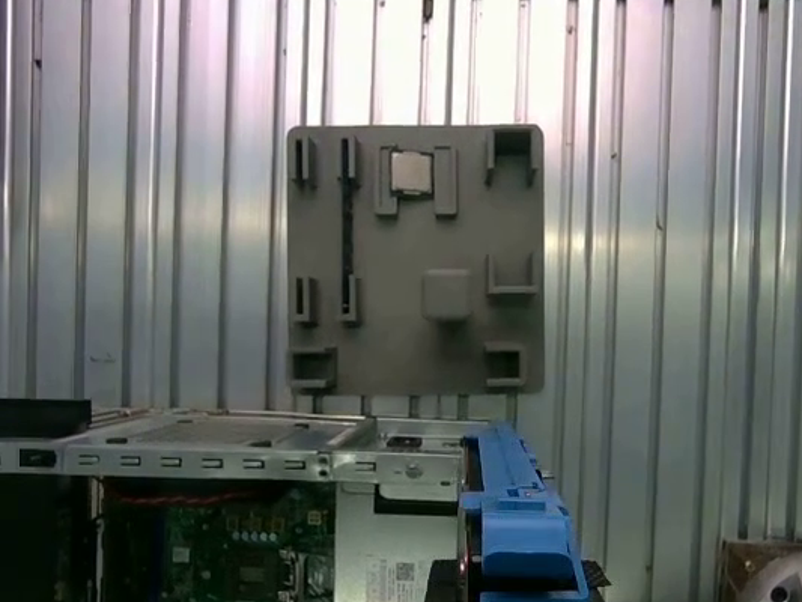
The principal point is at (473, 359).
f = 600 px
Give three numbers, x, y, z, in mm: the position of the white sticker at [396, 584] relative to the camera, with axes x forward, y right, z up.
335, -43, -127
